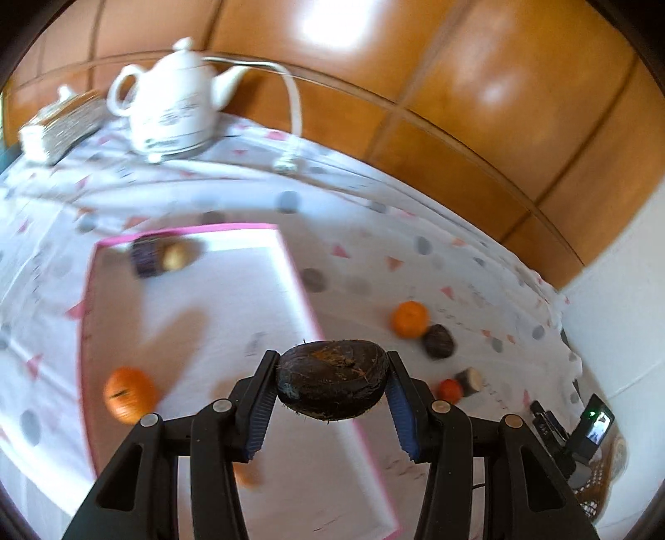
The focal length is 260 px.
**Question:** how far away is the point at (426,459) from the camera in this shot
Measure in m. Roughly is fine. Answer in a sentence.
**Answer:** The distance from the camera to the point at (426,459) is 0.06 meters.

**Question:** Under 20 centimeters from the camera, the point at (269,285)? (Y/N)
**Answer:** N.

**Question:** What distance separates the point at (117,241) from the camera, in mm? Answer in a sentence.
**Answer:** Relative to the camera, the point at (117,241) sits at a depth of 171 millimeters.

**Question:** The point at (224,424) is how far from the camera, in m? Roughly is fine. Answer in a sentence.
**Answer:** The z-distance from the camera to the point at (224,424) is 0.07 meters.

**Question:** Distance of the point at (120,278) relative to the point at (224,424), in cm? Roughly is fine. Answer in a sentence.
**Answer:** The real-world distance between the point at (224,424) and the point at (120,278) is approximately 20 centimeters.

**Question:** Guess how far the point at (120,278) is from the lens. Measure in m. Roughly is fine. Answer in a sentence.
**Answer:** In this image, the depth of the point at (120,278) is roughly 0.18 meters.

